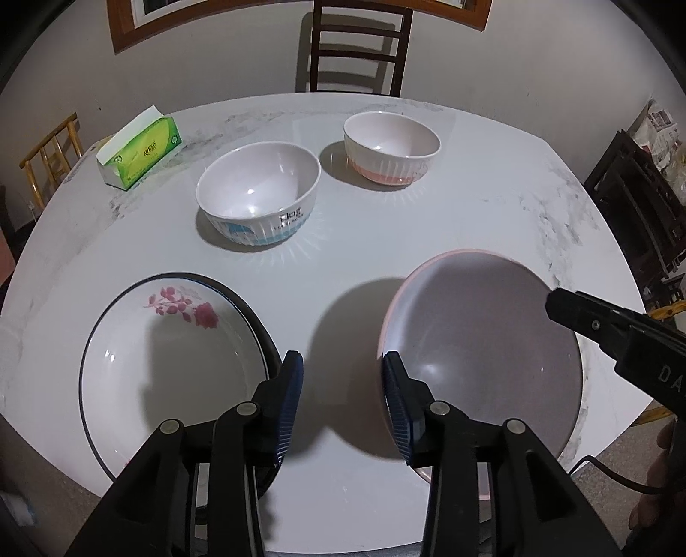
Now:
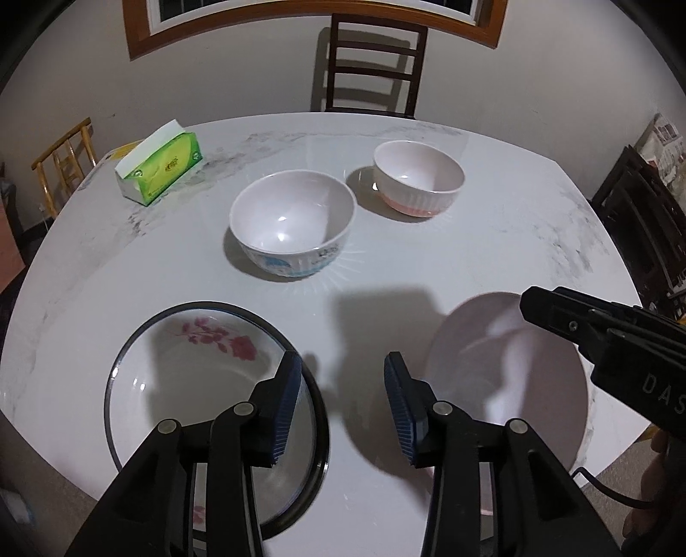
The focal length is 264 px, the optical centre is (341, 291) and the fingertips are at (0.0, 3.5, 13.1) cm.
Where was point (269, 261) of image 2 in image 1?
[231, 228]
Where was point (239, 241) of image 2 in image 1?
[205, 211]
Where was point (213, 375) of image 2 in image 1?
[179, 346]
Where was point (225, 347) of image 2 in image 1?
[189, 316]
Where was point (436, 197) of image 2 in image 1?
[407, 163]
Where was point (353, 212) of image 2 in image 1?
[317, 177]
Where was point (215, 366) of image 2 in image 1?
[179, 337]
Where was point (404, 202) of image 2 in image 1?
[375, 169]
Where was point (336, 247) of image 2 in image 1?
[299, 212]
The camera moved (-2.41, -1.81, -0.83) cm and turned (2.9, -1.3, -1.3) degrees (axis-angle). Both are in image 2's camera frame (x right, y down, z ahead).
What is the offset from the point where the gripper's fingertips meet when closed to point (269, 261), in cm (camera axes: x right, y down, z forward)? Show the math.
In image 1: (231, 228)
Lens distortion: too large to triangulate
Depth by eye ≈ 20.7 cm
Right of the camera ≈ -5.8 cm
Down from the camera ≈ -2.5 cm
From the fingertips = (right, down, depth) − fingertips = (-5.8, -2.5, 20.7) − (0.0, 3.5, 13.1) = (-5.8, -6.0, 7.6) cm
Between the fingers? no
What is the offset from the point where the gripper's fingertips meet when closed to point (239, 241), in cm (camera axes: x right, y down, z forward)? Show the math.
In image 1: (205, 211)
Lens distortion: too large to triangulate
Depth by eye ≈ 20.3 cm
Right of the camera ≈ -8.4 cm
Down from the camera ≈ -4.1 cm
From the fingertips = (right, down, depth) − fingertips = (-8.4, -4.1, 20.3) − (0.0, 3.5, 13.1) = (-8.4, -7.6, 7.2) cm
Between the fingers? no
